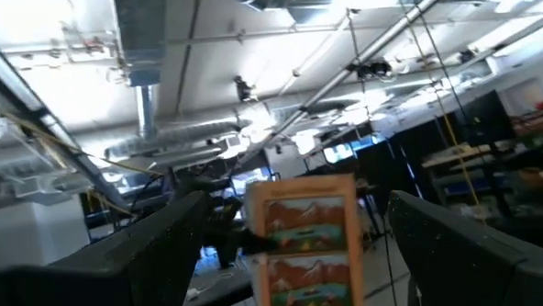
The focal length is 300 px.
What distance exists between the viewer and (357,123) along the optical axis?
496.0 cm

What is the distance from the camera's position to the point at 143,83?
2.930 metres

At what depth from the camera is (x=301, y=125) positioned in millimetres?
5044

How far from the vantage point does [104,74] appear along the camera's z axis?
2970 mm

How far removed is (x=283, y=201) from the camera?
58.8 cm

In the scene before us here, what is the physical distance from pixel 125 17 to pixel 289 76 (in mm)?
2570

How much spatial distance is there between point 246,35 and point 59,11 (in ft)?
5.388

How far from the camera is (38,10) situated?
6.831 feet

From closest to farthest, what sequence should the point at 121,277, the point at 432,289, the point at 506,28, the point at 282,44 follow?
the point at 121,277, the point at 432,289, the point at 282,44, the point at 506,28

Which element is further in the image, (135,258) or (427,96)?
(427,96)

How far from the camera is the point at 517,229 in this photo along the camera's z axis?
1903mm

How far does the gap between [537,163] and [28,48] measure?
4.172 m

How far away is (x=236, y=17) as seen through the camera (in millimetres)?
2875

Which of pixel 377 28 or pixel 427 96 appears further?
pixel 427 96

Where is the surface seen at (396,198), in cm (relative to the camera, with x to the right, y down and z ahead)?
(4.3, 1.6, 10.3)

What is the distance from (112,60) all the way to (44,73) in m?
0.606

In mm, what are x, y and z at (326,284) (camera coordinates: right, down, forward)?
(107, 253, 574)

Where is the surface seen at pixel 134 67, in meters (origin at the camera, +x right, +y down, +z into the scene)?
(-1.213, -0.755, 2.628)

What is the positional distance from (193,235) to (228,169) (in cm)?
508.1

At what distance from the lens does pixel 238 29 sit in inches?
120.28

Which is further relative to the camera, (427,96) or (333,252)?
(427,96)

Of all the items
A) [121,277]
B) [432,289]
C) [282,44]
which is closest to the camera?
[121,277]

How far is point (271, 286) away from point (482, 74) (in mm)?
5463
